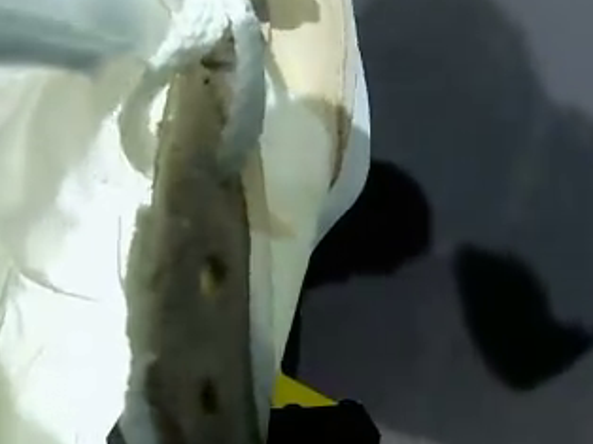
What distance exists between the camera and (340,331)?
19.9cm

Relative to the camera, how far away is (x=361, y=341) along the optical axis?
198 mm

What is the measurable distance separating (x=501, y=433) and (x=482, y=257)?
0.367ft

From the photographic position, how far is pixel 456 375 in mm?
194

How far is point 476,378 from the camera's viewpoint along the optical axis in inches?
7.59

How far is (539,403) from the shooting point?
190 millimetres

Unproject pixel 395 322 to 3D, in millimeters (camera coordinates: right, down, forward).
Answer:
(51, 50, 195)

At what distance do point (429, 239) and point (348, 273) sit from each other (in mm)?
44

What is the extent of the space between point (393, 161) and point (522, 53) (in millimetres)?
96

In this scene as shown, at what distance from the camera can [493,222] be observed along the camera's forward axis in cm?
18.5

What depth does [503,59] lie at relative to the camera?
0.18m

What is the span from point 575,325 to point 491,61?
0.15 m

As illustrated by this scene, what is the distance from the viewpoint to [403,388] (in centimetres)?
19.8

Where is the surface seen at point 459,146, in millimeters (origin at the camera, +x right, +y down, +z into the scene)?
(81, -36, 184)

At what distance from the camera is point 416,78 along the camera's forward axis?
0.18 metres

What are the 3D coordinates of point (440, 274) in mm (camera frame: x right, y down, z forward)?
(73, 26, 191)

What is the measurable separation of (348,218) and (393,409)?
0.355 ft

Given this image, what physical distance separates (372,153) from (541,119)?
9.5 centimetres
